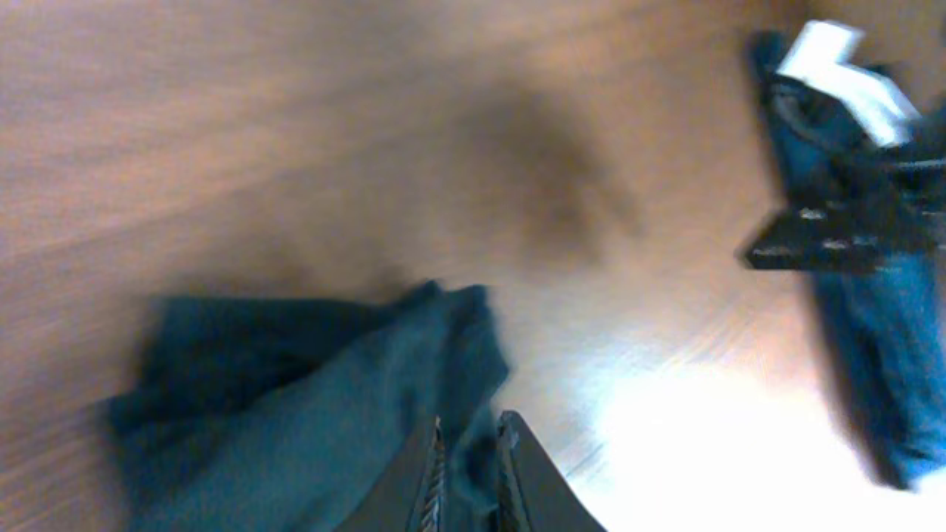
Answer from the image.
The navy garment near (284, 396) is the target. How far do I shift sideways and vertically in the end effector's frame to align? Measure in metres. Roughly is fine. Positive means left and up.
[0.09, -0.09]

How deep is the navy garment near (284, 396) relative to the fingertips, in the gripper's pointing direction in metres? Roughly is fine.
0.11

